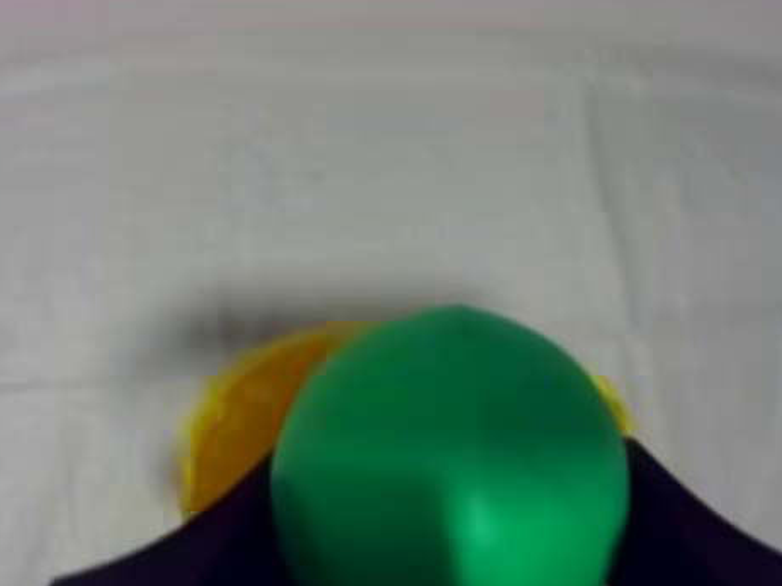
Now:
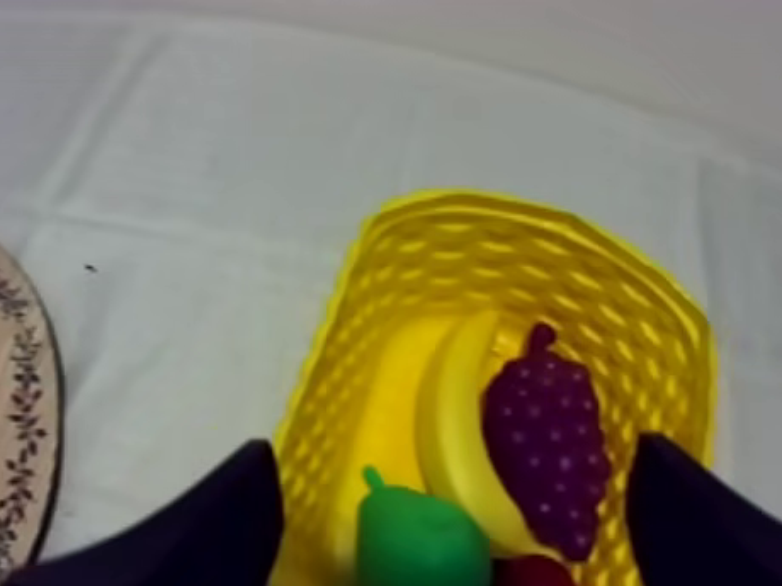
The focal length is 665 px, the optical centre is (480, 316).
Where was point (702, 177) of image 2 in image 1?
[590, 108]
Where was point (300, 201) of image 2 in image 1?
[128, 296]
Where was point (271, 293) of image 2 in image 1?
[132, 423]
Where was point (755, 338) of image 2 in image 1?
[675, 305]
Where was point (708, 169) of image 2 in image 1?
[595, 94]
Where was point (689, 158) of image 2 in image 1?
[571, 87]
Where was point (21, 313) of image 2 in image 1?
out of view
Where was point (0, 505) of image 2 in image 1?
out of view
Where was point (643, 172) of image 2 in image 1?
[518, 123]
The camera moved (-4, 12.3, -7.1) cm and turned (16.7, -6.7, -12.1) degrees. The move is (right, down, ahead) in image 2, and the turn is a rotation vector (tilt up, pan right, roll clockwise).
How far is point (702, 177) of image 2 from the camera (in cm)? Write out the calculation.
Match in image 1: (590, 108)
Lens distortion: too large to triangulate
Depth ≈ 51.0 cm
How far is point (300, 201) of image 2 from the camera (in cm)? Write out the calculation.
Match in image 1: (128, 296)
Lens distortion: too large to triangulate
Depth ≈ 40.8 cm
